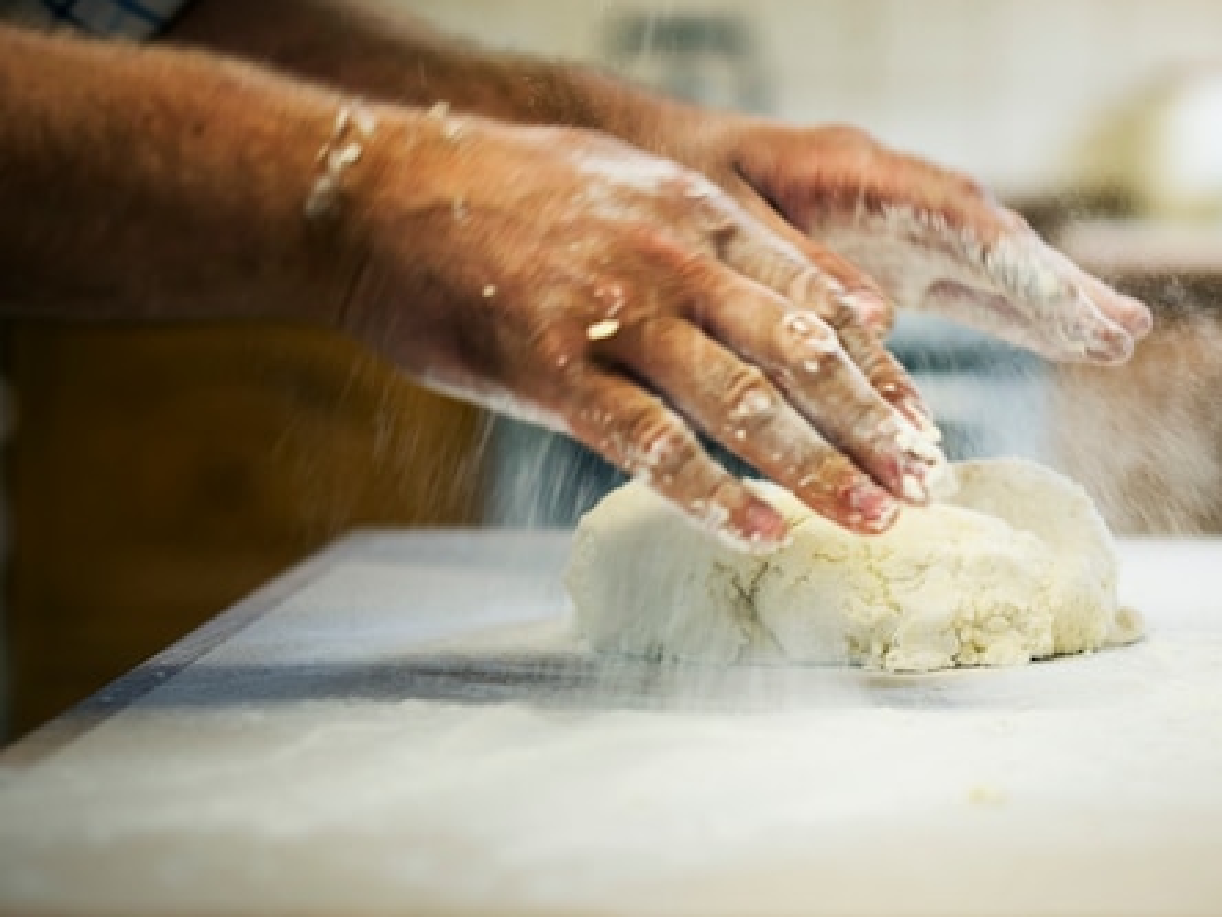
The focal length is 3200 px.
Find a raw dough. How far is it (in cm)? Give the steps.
Position in the image: (860, 587)
Edges: (568, 587), (1113, 571)
Size in pixels = √((1113 − 568)² + (587 − 571)²) = 545 px
Actual size ≈ 16.5 cm
Depth = focal length × actual size ÷ size in pixels = 3200 × 16.5 ÷ 545 = 96.9 cm
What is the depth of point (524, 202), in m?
0.905
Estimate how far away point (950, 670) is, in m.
0.954
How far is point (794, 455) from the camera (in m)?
0.895
